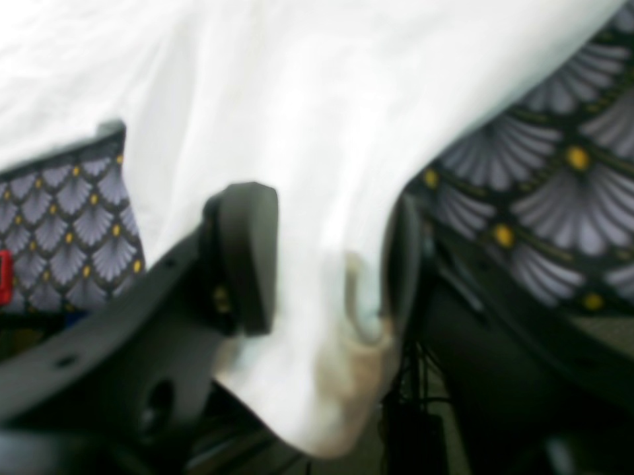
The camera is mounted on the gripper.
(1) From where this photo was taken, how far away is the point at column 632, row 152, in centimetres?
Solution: Approximately 8.3 cm.
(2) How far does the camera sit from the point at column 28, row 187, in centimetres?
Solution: It's about 26.8 cm away.
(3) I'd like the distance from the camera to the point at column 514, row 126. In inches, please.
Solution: 3.7 in or so.
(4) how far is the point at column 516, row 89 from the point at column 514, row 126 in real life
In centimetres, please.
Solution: 1.0 cm
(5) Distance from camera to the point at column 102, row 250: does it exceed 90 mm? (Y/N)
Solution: Y
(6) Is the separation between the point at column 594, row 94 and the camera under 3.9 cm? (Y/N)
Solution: N
